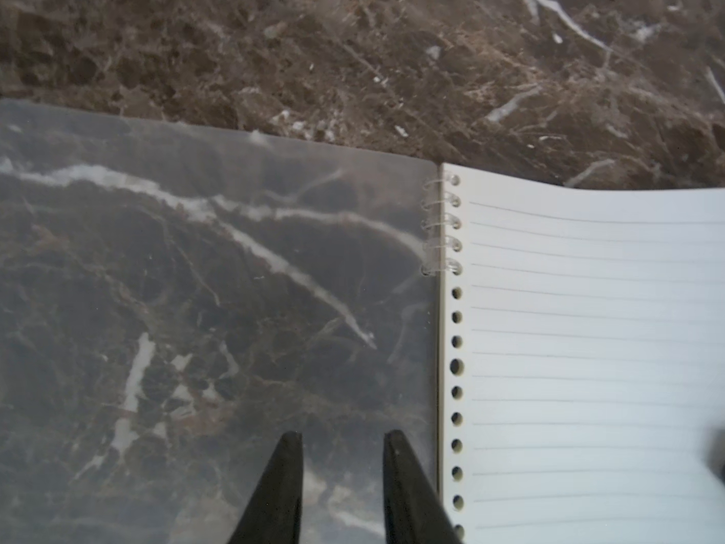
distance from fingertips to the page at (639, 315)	17.3 centimetres
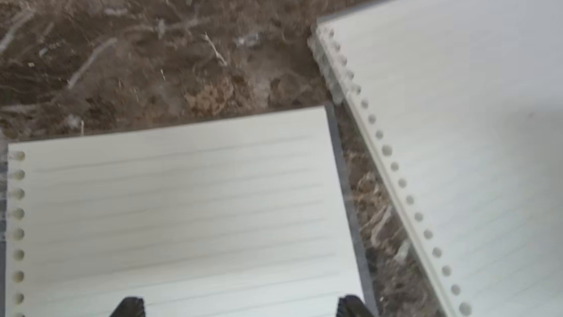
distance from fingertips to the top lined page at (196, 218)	9.8 centimetres
